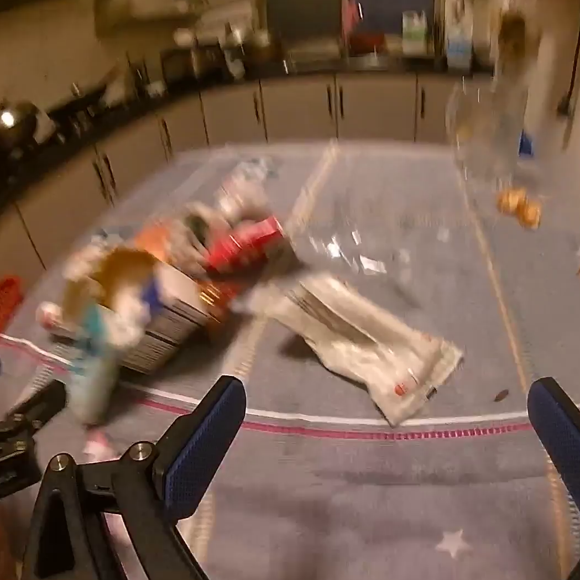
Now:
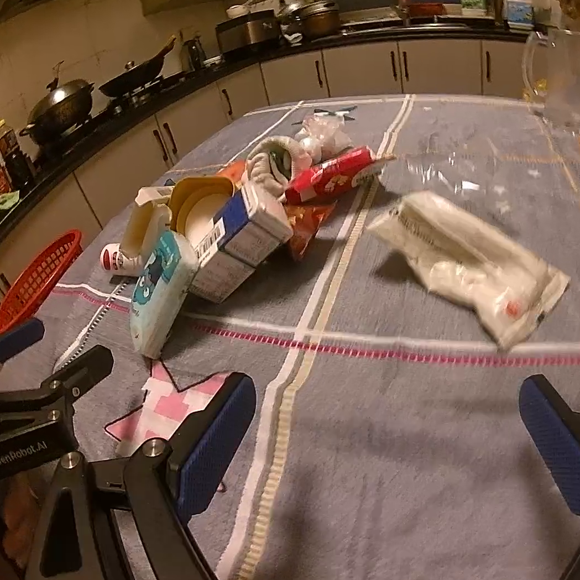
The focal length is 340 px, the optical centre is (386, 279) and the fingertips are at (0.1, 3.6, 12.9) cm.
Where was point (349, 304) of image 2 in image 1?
[257, 381]
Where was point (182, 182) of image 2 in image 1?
[108, 251]
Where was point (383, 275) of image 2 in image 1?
[287, 353]
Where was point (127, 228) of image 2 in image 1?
[61, 293]
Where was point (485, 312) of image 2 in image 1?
[375, 392]
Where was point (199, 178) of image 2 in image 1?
[125, 248]
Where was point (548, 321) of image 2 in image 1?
[439, 395]
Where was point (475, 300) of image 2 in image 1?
[367, 380]
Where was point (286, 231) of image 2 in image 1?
[200, 315]
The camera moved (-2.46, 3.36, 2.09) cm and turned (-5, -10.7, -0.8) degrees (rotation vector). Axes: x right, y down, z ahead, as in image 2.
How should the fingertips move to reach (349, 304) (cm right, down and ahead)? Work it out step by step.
Same point in image 1: (257, 381)
Lens distortion: too large to triangulate
Depth ≈ 20.9 cm
Right of the camera = (x - centre x) × depth / focal length = (349 - 386) × 20.9 / 340 = -2.3 cm
Down from the camera = (y - centre y) × depth / focal length = (304 - 279) × 20.9 / 340 = 1.5 cm
Offset = (right, down, depth) - fingertips = (-2.3, 1.5, 20.9) - (0.1, 3.6, 12.9) = (-2.4, -2.1, 8.0) cm
If I closed now, would that point be between the fingertips? no
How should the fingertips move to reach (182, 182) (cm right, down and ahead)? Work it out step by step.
Same point in image 1: (108, 251)
Lens distortion: too large to triangulate
Depth ≈ 23.9 cm
Right of the camera ≈ -17.2 cm
Down from the camera ≈ -8.2 cm
Offset = (right, down, depth) - fingertips = (-17.2, -8.2, 23.9) - (0.1, 3.6, 12.9) = (-17.3, -11.8, 11.0) cm
If I closed now, would that point be between the fingertips? no
